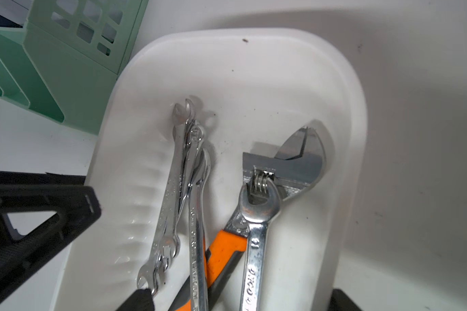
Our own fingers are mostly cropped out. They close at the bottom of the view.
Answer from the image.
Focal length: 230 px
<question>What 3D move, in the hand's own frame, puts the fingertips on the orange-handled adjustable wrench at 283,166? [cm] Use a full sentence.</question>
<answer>The gripper should go 3.1 cm right, 2.4 cm up and 7.1 cm forward.</answer>
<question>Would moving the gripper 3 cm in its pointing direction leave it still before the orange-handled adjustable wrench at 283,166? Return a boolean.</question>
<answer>true</answer>
